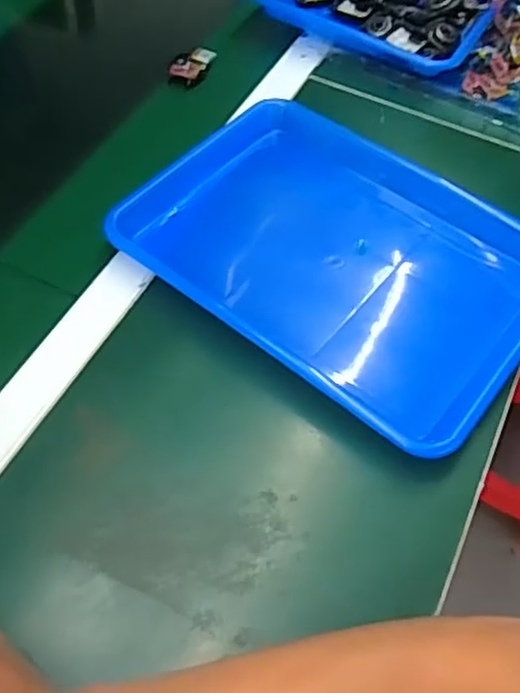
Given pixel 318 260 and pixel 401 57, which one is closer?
pixel 318 260

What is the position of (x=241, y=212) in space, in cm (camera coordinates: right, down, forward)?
(-1.8, -11.9, 57.0)

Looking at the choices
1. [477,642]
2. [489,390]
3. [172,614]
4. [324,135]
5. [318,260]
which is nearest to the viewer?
[477,642]

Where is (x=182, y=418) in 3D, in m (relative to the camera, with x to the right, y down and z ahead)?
(-0.058, 0.053, 0.456)

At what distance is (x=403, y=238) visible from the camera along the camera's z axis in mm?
568

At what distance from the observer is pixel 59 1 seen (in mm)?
2150

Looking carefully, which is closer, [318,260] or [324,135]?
[318,260]

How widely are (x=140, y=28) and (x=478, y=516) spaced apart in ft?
6.14

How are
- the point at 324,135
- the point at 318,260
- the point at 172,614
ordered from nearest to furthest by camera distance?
1. the point at 172,614
2. the point at 318,260
3. the point at 324,135

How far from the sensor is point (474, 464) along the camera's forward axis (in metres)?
0.46

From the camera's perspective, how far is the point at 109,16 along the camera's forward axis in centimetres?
211.5

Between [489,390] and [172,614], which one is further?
[489,390]

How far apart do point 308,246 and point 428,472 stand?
0.21 m

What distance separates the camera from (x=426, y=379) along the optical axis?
48.2 centimetres

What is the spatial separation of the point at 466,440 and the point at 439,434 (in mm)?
28

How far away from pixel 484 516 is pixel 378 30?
0.82 metres

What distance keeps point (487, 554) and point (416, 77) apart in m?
0.82

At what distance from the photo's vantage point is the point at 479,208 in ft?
1.90

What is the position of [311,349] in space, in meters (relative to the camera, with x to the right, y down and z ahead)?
(0.038, 0.003, 0.478)

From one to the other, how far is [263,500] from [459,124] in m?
0.46

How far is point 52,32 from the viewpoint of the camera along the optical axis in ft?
7.04

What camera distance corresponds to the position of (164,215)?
0.54 meters

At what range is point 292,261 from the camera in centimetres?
53.7
